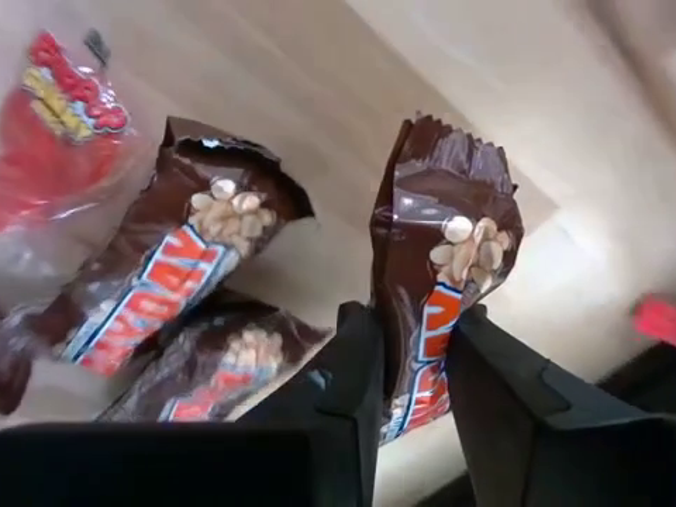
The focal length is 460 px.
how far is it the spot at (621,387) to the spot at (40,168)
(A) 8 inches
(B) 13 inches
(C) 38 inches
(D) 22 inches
A
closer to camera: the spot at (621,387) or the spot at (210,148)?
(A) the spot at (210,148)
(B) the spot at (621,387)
A
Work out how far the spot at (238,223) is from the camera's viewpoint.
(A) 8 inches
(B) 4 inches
B
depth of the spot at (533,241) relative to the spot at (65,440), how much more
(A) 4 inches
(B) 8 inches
A
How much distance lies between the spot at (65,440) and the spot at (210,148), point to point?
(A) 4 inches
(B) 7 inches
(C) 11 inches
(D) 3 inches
D
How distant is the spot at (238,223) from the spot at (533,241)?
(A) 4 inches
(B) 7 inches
A
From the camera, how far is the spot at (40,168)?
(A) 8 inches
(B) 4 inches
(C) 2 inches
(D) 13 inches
B
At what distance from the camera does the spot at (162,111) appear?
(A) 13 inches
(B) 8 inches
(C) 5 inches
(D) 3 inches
C
